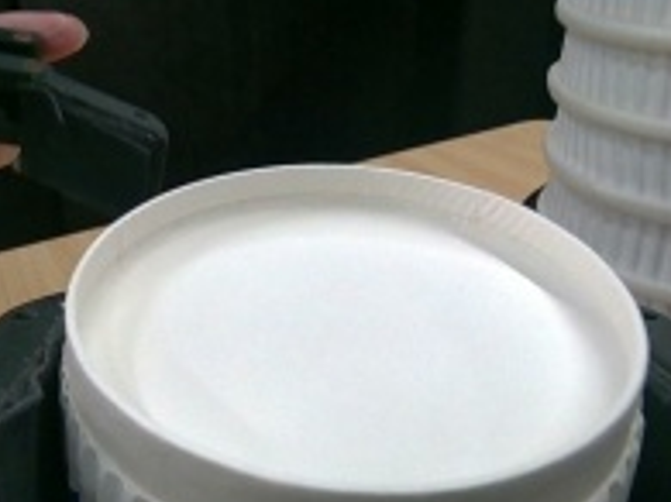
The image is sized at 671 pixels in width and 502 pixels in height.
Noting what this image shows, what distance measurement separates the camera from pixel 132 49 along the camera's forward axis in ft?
3.949

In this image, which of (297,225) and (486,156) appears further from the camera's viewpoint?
(486,156)

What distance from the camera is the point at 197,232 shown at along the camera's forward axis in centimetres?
7.6

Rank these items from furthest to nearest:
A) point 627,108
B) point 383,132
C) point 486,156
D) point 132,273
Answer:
point 383,132, point 486,156, point 627,108, point 132,273

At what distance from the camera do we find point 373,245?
0.077 meters

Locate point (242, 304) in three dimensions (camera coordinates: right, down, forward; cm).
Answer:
(-0.9, 0.5, 6.8)

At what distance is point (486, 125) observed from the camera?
1.653 metres

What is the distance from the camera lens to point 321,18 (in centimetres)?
136.5

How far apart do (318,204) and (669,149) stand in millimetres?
81

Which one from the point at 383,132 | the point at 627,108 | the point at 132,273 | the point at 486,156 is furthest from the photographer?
the point at 383,132

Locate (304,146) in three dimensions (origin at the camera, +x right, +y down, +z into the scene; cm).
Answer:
(-6.3, -20.0, 145.8)

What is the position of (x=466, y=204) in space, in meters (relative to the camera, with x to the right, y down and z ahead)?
(0.013, -0.005, 0.081)

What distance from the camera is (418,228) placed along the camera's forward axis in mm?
80

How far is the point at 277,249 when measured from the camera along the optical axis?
0.075 metres

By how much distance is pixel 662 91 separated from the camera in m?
0.135

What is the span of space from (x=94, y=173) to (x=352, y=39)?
4.283 ft

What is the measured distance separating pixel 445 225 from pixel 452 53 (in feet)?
5.011

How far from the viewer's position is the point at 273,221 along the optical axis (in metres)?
0.079

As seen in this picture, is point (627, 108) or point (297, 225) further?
point (627, 108)

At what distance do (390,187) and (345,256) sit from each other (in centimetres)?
1.2

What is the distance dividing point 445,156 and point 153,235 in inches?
21.60

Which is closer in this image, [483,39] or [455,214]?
[455,214]
